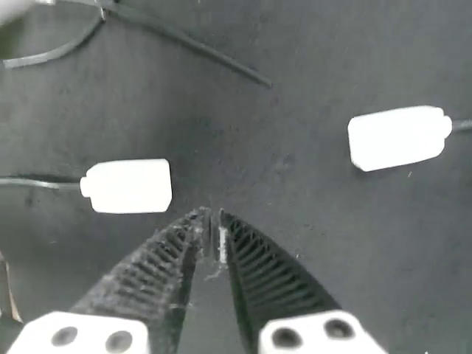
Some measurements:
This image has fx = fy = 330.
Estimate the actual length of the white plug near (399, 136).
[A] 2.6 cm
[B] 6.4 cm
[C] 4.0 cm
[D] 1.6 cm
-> B
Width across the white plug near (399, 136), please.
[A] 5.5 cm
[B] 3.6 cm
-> B
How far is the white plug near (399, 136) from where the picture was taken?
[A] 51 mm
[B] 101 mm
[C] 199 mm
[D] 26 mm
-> C
